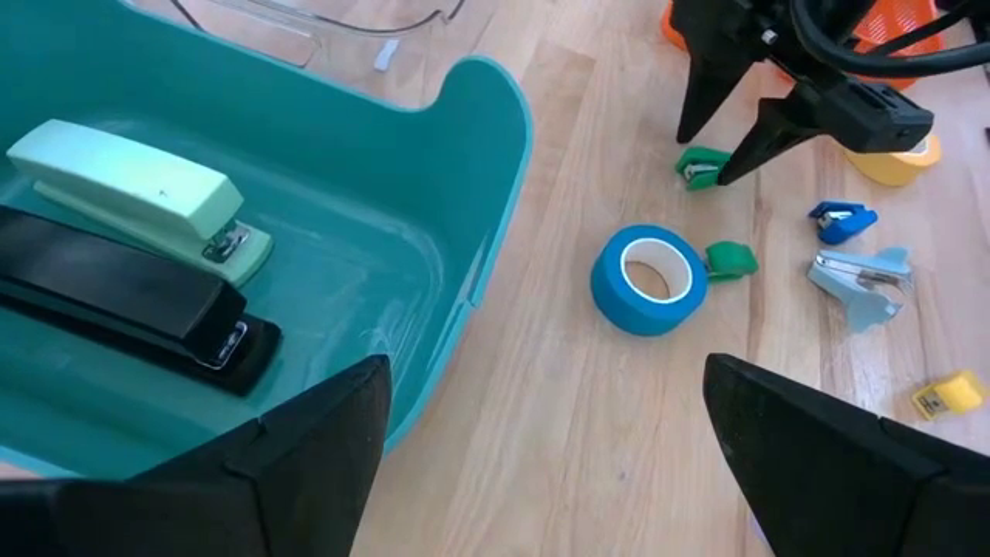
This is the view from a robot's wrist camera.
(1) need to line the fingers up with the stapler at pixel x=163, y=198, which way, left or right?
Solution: left
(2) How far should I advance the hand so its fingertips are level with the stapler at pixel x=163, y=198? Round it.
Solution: approximately 12 centimetres
